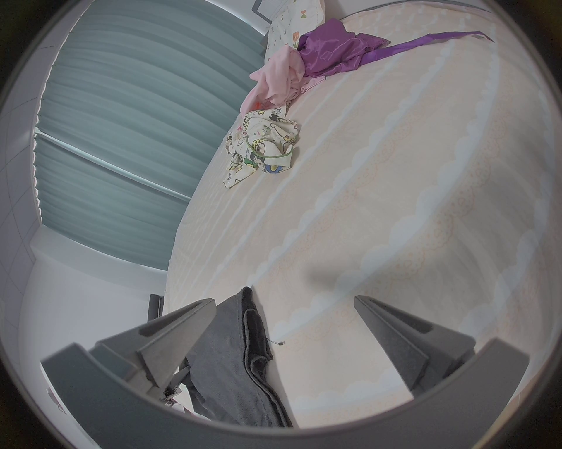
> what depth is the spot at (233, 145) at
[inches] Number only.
12.4
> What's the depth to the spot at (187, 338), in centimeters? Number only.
5.8
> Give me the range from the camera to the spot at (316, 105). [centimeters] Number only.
22.5
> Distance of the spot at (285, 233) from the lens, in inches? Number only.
7.1
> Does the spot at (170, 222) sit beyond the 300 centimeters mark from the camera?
no
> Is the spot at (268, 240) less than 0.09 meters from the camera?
no
